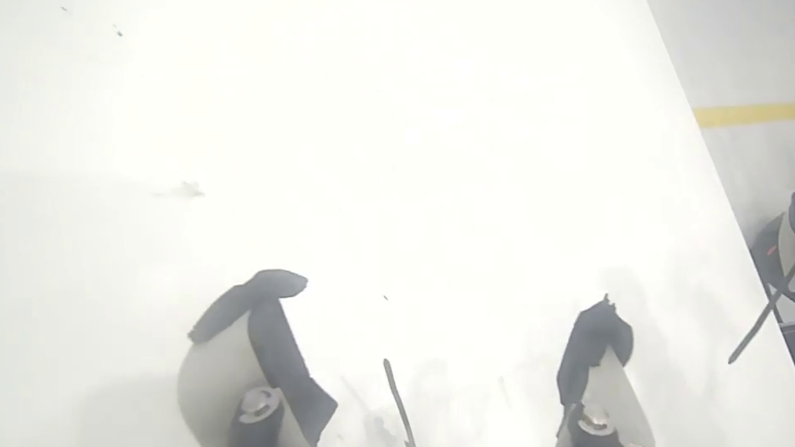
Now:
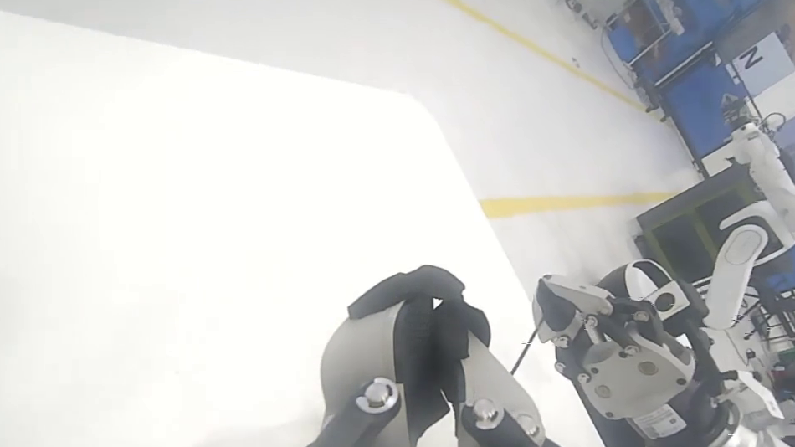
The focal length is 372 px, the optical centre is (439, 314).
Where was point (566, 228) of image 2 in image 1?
[737, 149]
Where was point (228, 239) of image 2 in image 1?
[423, 148]
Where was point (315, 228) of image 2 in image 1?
[507, 135]
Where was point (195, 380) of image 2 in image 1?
[400, 307]
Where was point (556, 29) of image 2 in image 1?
out of view
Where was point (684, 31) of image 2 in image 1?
out of view
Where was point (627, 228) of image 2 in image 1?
out of view
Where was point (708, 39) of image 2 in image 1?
out of view
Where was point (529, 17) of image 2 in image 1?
out of view
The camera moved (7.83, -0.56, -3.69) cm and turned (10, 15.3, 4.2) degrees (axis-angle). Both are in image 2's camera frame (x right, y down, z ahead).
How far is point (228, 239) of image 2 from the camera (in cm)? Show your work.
In image 1: (423, 148)
Lens distortion: small
Corrected for the turn = (423, 148) rotated by (-10, -15.3, -4.2) degrees = (314, 220)
Parallax in x = 314 − 228 = 86 px
Pixels from centre = 314 − 439 = -125 px
Depth = (focal length × move right − pixels from centre × move ahead) ÷ parallax = (372 × 7.83 − (-125) × (-3.69)) ÷ 86 = (2912.76 − 461.25) ÷ 86 = 2451.51 ÷ 86 = 28.5 cm
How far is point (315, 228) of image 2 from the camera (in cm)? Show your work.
In image 1: (507, 135)
Lens distortion: small
Corrected for the turn = (507, 135) rotated by (-10, -15.3, -4.2) degrees = (396, 210)
Parallax in x = 396 − 315 = 81 px
Pixels from centre = 396 − 439 = -43 px
Depth = (focal length × move right − pixels from centre × move ahead) ÷ parallax = (372 × 7.83 − (-43) × (-3.69)) ÷ 81 = (2912.76 − 158.67) ÷ 81 = 2754.09 ÷ 81 = 34.0 cm
